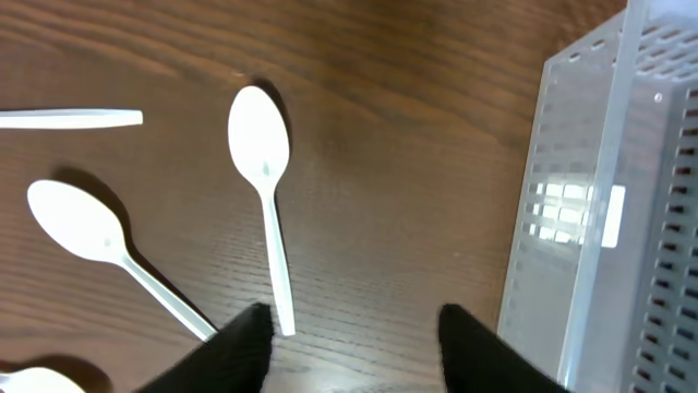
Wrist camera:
Check which is nearer my gripper tips — the container at pixel (600, 316) or the white spoon at pixel (79, 222).
the white spoon

Distance, please: fingertips to the handle at pixel (275, 243).
roughly 157 millimeters

